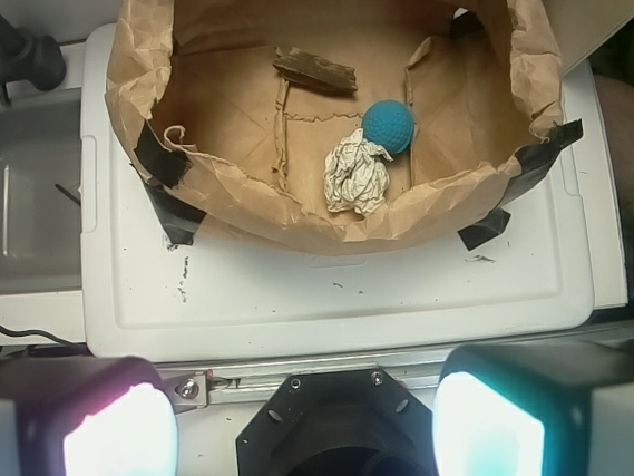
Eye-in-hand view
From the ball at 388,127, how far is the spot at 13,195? about 32.8cm
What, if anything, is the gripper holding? Nothing
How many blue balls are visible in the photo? One
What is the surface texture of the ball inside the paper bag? Its surface is covered in small dimples.
